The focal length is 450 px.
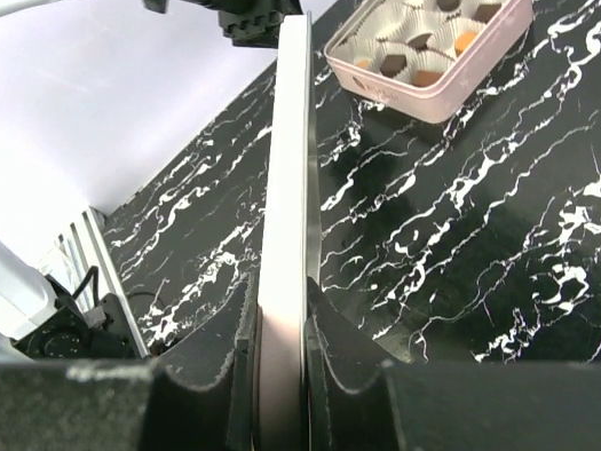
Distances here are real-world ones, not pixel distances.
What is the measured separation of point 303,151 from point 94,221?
69.4 centimetres

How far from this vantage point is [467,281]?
1.371 ft

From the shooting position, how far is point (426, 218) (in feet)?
1.530

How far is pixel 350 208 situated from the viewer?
51.4 centimetres

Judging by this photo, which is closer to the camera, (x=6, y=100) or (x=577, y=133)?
(x=577, y=133)

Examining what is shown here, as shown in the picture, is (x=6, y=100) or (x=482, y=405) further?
(x=6, y=100)

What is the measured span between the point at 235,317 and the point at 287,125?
6.8 centimetres

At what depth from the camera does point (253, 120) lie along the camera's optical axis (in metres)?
0.668

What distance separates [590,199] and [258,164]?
0.388m

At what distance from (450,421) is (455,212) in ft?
1.469

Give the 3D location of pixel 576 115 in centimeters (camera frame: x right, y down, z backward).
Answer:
(27.0, -10.8, -44.4)

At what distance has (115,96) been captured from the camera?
0.681m

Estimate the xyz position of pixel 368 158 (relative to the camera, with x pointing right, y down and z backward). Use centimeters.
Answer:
(8.0, -8.0, -53.8)

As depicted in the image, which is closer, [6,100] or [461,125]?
[461,125]

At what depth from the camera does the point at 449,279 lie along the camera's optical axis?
426 mm

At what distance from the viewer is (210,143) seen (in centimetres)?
69.1

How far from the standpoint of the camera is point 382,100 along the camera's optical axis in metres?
0.557

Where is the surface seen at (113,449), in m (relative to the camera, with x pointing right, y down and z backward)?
(-0.013, 0.015, -0.030)

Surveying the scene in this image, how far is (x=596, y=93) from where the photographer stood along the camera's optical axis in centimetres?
44.6

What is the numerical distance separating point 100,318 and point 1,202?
0.899ft

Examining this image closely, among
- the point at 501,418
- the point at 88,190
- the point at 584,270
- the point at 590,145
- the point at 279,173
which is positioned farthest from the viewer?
the point at 88,190

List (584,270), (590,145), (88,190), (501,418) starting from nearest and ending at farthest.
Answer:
(501,418) < (584,270) < (590,145) < (88,190)

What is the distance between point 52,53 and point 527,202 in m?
0.621
